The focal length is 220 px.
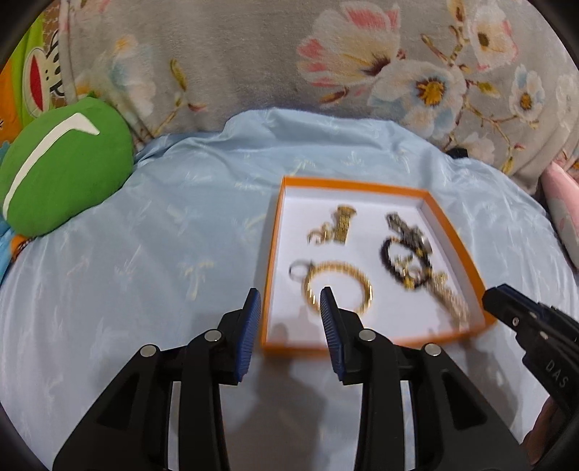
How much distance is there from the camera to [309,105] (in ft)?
1.192

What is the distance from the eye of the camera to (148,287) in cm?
17.8

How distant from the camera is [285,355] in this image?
0.137 metres

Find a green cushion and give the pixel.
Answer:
(62, 170)

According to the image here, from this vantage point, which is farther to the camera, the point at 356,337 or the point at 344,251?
the point at 344,251

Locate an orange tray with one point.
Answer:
(278, 232)

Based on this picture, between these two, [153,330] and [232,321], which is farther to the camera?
[153,330]

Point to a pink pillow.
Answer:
(563,209)

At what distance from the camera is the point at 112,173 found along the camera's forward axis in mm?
304

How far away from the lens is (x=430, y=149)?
0.325 metres

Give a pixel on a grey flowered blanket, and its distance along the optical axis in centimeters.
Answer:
[325, 54], 27.7 centimeters

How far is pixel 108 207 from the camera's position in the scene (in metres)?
0.256

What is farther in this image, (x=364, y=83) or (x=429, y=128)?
(x=429, y=128)

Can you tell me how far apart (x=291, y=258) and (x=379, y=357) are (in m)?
0.155

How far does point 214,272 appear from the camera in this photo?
0.198 meters

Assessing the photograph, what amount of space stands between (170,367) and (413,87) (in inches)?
19.21

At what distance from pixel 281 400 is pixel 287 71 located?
0.436 metres

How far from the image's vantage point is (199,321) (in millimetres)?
160

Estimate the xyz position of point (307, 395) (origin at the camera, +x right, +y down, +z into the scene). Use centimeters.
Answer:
(1.2, 10.9, 12.3)

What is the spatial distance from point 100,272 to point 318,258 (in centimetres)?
24.6

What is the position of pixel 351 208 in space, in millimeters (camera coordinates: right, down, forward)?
(73, -32, 256)

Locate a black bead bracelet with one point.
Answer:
[405, 258]

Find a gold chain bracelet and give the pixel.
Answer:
[338,286]
